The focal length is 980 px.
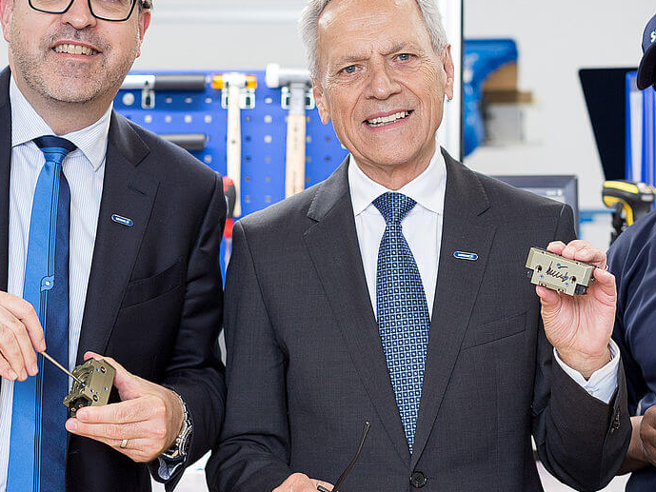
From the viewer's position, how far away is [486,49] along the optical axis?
4.47 metres

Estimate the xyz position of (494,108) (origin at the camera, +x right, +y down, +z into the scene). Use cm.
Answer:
(79, -65, 457)

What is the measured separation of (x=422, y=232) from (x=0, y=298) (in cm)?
68

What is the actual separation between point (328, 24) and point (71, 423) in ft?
2.51

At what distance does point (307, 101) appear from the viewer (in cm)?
277

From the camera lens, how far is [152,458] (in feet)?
4.91

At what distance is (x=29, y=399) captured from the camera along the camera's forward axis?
1.64m

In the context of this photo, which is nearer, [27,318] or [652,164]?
[27,318]

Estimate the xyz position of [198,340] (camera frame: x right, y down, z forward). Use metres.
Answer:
(-0.24, 0.17, 1.81)

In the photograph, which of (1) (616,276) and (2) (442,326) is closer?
(2) (442,326)

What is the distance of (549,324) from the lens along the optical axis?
4.81 ft

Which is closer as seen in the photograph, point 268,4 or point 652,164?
point 652,164

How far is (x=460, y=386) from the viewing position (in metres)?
1.53

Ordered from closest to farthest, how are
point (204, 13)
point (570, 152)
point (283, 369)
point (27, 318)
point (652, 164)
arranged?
point (27, 318) → point (283, 369) → point (652, 164) → point (204, 13) → point (570, 152)

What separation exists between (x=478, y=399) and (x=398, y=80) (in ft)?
1.76

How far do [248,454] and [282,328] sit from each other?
204 millimetres

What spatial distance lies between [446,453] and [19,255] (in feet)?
2.58

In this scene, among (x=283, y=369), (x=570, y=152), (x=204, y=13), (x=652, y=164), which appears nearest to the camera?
(x=283, y=369)

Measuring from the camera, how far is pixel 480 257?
5.26 feet

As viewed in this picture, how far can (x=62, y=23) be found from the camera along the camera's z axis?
1.65m

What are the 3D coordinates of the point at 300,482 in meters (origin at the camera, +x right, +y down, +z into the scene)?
(-0.04, 0.33, 1.41)

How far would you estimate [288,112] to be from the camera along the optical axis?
2777mm

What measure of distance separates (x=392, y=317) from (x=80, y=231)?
22.4 inches
